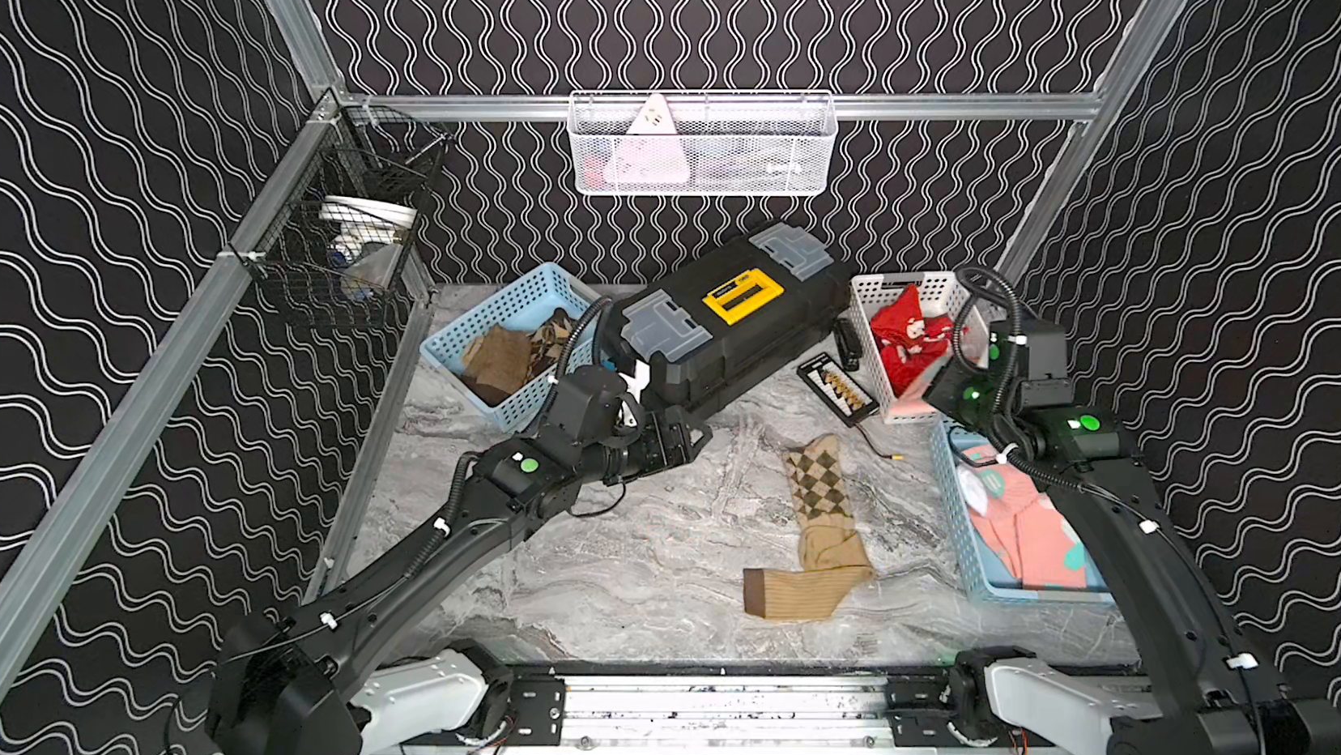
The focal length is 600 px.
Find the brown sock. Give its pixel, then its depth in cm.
(495, 367), 99.9 cm
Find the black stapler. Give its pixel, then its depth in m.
(847, 342), 1.110 m
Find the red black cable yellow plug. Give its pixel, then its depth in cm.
(889, 457), 98.5 cm
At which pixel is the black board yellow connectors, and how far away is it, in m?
(836, 386), 1.059 m
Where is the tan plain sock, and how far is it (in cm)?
(836, 560), 87.6 cm
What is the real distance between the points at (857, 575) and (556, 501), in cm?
50.6
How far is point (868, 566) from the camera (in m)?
0.872
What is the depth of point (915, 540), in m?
0.903
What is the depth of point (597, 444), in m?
0.609
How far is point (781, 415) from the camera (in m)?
1.042
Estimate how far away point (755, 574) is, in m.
0.872
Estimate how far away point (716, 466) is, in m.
0.984
